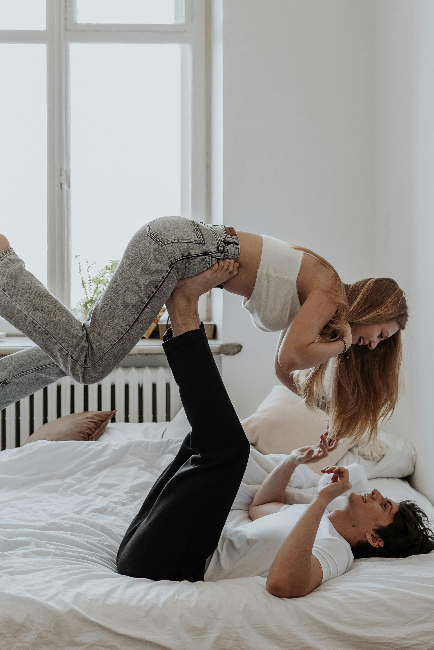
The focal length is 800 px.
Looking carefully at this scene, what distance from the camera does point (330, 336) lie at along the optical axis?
7.24 feet

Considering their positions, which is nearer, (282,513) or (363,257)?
(282,513)

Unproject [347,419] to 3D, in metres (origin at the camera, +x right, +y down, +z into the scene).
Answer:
(0.39, 0.28, 2.47)

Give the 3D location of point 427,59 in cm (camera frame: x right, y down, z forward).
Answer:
(83, -105, 311)

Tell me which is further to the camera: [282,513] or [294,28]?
[294,28]

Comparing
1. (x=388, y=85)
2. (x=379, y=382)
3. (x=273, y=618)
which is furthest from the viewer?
(x=388, y=85)

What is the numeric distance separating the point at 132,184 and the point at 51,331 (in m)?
2.15

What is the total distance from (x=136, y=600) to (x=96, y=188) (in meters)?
2.49

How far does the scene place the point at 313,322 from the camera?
2.15m

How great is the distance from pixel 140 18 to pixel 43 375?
241 cm

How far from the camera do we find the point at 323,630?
2096mm

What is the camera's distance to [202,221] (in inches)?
164

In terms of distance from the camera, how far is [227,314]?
3879mm

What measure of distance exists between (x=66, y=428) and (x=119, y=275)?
1430 mm

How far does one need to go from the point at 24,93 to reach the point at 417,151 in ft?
6.66

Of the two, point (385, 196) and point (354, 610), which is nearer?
point (354, 610)

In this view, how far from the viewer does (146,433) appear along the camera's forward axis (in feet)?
11.6

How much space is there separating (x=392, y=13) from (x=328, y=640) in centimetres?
268

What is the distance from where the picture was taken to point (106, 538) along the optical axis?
2521 millimetres

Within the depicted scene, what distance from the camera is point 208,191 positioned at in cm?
414

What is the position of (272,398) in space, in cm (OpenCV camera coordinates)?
(23, 31, 343)

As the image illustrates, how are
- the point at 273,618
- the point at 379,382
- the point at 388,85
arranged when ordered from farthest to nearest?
the point at 388,85 → the point at 379,382 → the point at 273,618

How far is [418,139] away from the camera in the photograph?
324 cm
